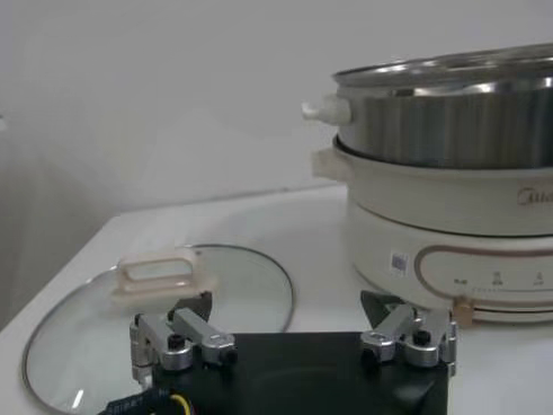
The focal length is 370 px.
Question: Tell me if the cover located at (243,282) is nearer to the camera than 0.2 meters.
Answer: nope

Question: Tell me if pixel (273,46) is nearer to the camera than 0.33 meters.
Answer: nope

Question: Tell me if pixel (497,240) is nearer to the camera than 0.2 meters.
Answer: nope

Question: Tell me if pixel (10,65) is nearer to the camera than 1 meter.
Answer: yep

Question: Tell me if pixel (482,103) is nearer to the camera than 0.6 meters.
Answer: yep

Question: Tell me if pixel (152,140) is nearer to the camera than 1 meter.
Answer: yep

